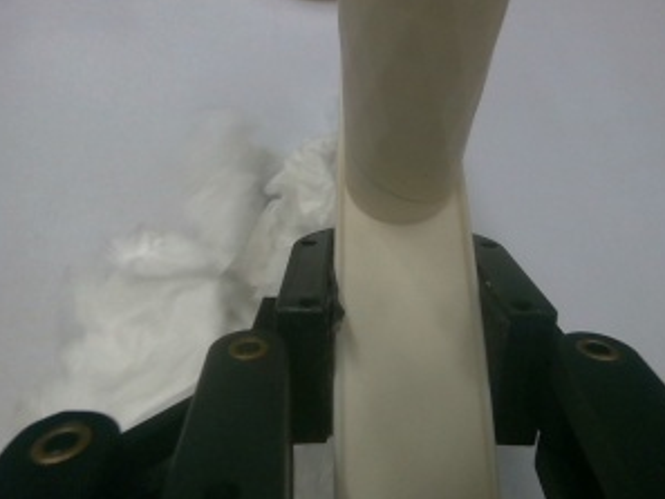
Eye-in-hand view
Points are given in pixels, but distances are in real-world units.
Going straight from the point at (616, 262) to the point at (66, 280) covers 8.5 inches.
From the lens, the point at (652, 164) is about 9.2 inches away.
Seen from the camera, the point at (66, 280) lies at a depth of 6.5 inches.
The distance between the lens and the point at (332, 392) is 3.1 inches.
From the viewpoint of this photo, the point at (162, 365) is 4.9 inches away.
